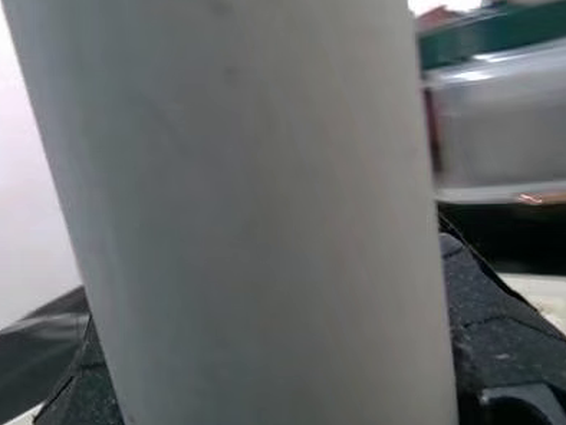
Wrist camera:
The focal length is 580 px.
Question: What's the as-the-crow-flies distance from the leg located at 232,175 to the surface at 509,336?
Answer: 37 millimetres.

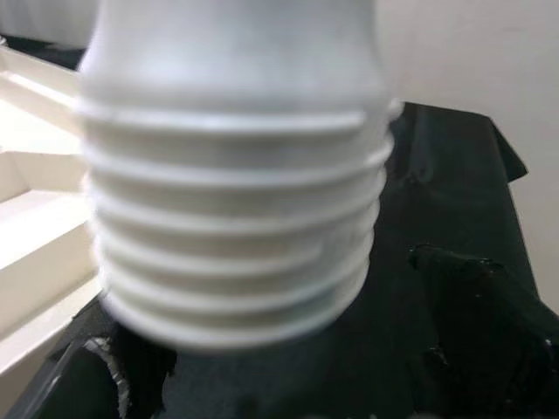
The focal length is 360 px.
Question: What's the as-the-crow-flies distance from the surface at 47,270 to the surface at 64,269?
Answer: 7 millimetres.

